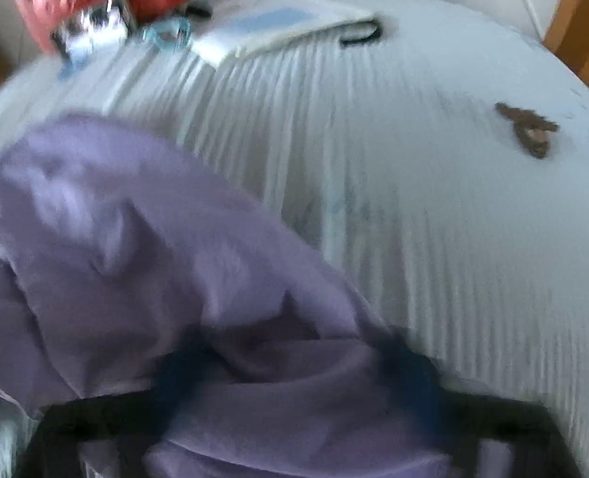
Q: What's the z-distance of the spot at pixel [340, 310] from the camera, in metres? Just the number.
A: 0.115
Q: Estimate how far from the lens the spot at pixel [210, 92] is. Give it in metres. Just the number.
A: 0.201
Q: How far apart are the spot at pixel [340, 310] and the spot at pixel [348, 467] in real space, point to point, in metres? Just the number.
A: 0.063
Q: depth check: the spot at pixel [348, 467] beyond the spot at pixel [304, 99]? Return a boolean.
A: False
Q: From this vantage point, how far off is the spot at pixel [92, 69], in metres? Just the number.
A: 0.264
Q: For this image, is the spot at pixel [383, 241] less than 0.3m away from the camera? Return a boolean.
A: True
